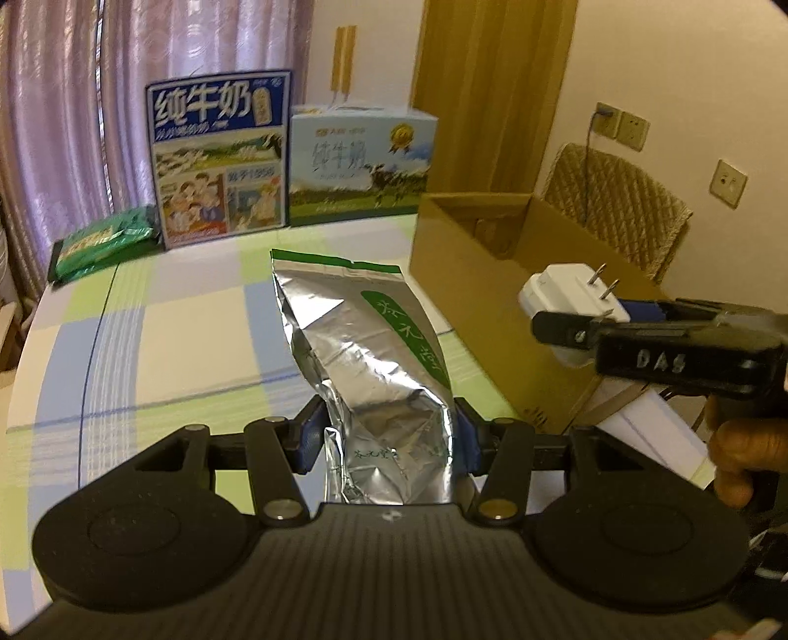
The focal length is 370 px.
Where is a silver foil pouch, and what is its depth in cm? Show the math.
Pixel: (378, 364)
Endpoints: (313, 388), (443, 355)
Apparent span = sqrt((443 - 313)^2 + (388 - 355)^2) = 134 px
Real span: about 5.3 cm
Distance from the camera = focal length * real span / apparent span = 370 * 5.3 / 134 = 14.6 cm
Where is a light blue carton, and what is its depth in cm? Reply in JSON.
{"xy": [359, 163], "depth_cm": 60.0}
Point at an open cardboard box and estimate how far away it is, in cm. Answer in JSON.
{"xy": [472, 255], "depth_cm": 39.6}
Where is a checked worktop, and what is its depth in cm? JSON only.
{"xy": [197, 335], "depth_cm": 40.4}
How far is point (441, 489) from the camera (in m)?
0.116
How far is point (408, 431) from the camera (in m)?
0.125
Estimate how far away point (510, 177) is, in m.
0.997
